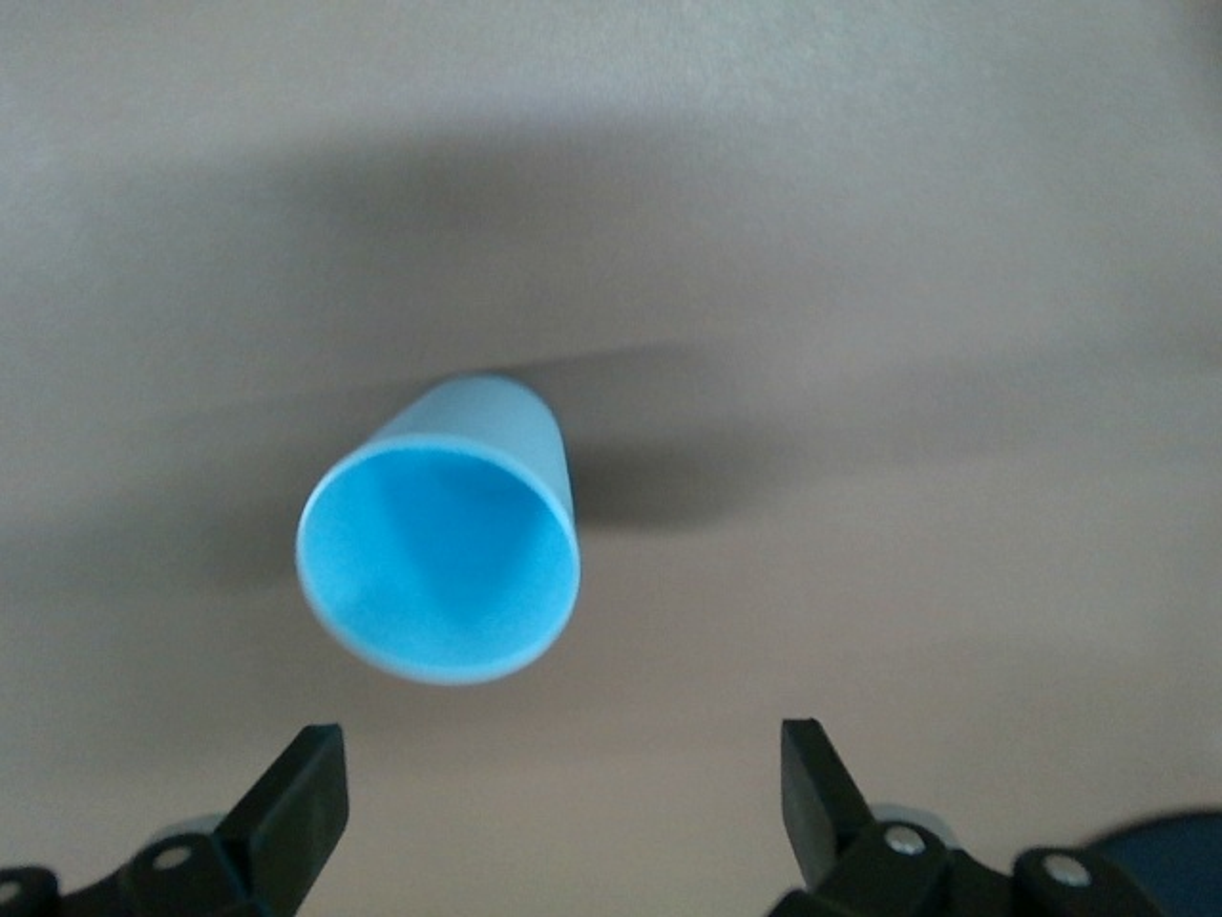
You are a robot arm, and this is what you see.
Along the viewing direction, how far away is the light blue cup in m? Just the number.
0.236
